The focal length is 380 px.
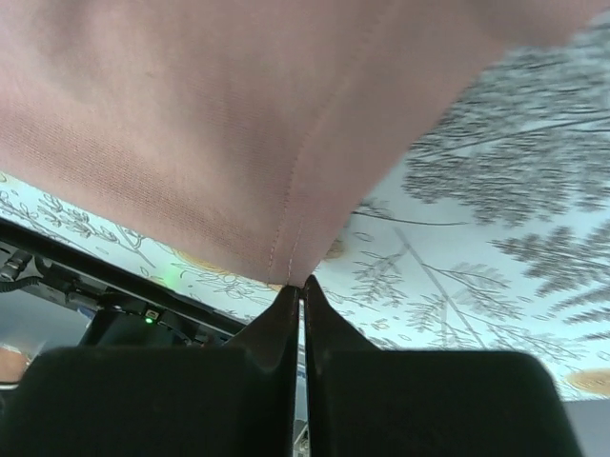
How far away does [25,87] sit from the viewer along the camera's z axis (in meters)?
0.113

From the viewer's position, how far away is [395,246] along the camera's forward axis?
139 mm

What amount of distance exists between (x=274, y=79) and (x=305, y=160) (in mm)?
26

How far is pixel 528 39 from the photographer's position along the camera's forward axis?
0.073 meters

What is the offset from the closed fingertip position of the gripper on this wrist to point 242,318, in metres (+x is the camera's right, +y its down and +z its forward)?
(-0.039, 0.035, 0.089)

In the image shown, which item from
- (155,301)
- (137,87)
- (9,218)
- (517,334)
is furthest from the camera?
(155,301)

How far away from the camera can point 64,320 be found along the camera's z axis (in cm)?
35.1

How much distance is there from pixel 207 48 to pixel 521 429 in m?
0.096

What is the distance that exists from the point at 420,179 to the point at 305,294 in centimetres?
4.9

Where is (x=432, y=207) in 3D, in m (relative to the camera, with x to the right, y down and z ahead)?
(0.040, -0.008, 0.118)

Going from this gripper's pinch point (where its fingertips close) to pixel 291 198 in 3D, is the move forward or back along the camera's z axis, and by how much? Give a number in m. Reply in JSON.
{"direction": "back", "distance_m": 0.024}

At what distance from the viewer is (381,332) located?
20.5cm

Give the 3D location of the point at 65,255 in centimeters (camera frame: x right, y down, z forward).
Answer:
(-14.0, 1.3, 21.7)

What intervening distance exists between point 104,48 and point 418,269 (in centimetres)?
12.7

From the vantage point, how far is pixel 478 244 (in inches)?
5.01

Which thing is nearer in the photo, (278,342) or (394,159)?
(278,342)

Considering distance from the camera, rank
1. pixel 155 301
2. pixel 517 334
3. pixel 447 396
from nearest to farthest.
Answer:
pixel 447 396 → pixel 517 334 → pixel 155 301

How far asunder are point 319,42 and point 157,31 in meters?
0.040

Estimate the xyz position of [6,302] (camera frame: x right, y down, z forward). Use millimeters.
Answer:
(-279, 65, 345)

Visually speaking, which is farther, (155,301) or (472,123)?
(155,301)

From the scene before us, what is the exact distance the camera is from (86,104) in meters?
0.114

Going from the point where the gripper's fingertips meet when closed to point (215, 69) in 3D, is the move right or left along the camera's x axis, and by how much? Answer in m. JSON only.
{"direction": "left", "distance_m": 0.022}

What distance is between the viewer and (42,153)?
0.434 ft

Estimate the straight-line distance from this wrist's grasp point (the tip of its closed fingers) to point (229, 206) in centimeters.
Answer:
4.1

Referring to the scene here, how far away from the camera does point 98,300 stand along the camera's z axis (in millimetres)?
261

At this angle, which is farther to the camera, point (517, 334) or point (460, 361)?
point (517, 334)

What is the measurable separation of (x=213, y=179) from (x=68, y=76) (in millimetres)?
50
